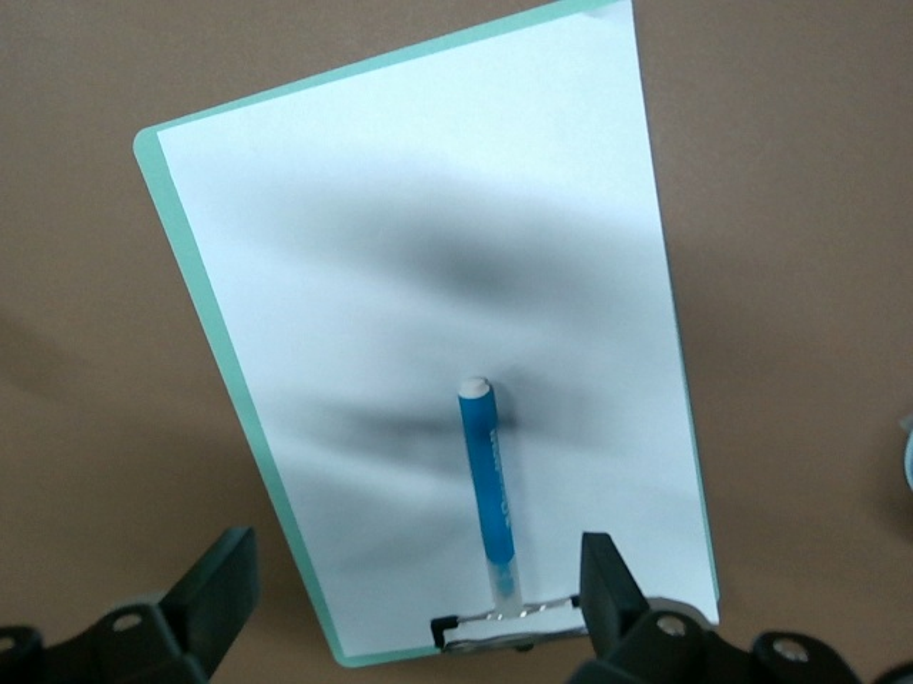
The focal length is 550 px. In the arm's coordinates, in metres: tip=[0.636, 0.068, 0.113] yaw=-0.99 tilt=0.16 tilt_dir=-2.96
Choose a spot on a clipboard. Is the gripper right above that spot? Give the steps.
Clipboard: at (414, 220)
Spot straight below the gripper: (449, 406)
Gap right in the picture: about -0.015 m
Gap up in the picture: about 0.090 m
Picture right, in the arm's axes = (cos(yaw), sin(yaw)) = (cos(-0.99), sin(-0.99)) = (0.549, -0.836)
Picture up, in the arm's axes = (-sin(yaw), cos(yaw)) = (0.836, 0.549)
Move = gap right * picture right + gap up * picture up = -0.015 * (0.549, -0.836) + 0.090 * (0.836, 0.549) = (0.067, 0.062) m
New position = tip + move = (0.636, 0.068) + (0.067, 0.062) = (0.703, 0.130) m
Distance to move = sqrt(0.067^2 + 0.062^2) = 0.091 m
Lined up (within 0.02 m)? 0.091 >= 0.02, so no
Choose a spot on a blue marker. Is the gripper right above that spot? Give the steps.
Blue marker: at (477, 395)
Spot straight below the gripper: (449, 406)
Gap right in the picture: about 0.014 m
Gap up in the picture: about 0.010 m
Picture right, in the arm's axes = (cos(yaw), sin(yaw)) = (cos(-0.99), sin(-0.99)) = (0.549, -0.836)
Picture up, in the arm's axes = (-sin(yaw), cos(yaw)) = (0.836, 0.549)
Move = gap right * picture right + gap up * picture up = 0.014 * (0.549, -0.836) + 0.010 * (0.836, 0.549) = (0.016, -0.006) m
New position = tip + move = (0.636, 0.068) + (0.016, -0.006) = (0.652, 0.062) m
Distance to move = sqrt(0.016^2 + (-0.006)^2) = 0.017 m
Lined up (within 0.02 m)? 0.017 < 0.02, so yes
